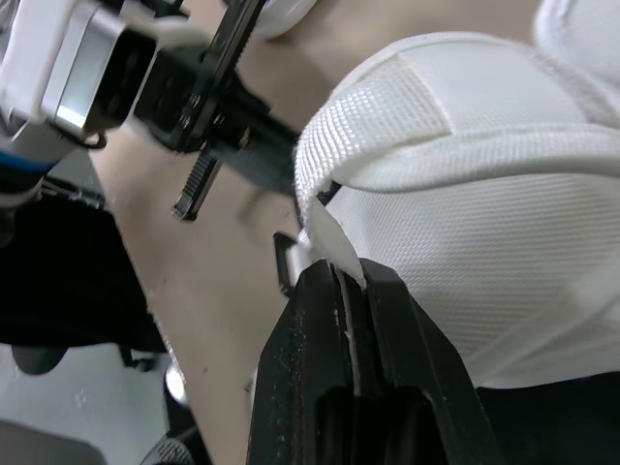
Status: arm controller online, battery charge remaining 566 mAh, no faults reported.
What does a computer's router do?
Directs data between networks
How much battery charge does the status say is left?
566 mAh
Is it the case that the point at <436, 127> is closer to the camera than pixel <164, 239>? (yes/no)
Yes
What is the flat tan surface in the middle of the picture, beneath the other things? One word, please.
Table
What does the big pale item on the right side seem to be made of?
It seems to be made of woven or mesh fabric.
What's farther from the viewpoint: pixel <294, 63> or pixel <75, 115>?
pixel <294, 63>
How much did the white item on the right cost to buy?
I can't tell its price from the photo.
